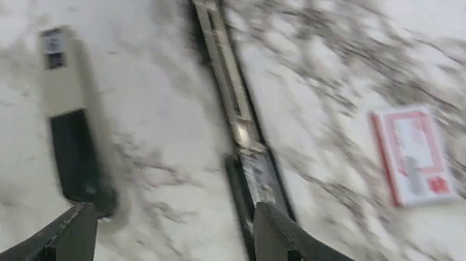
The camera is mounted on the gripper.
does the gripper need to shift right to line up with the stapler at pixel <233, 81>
yes
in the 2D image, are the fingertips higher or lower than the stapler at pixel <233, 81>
Lower.
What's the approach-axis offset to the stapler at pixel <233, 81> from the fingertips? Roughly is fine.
Approx. 16 cm.
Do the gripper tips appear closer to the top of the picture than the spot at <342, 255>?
Yes.
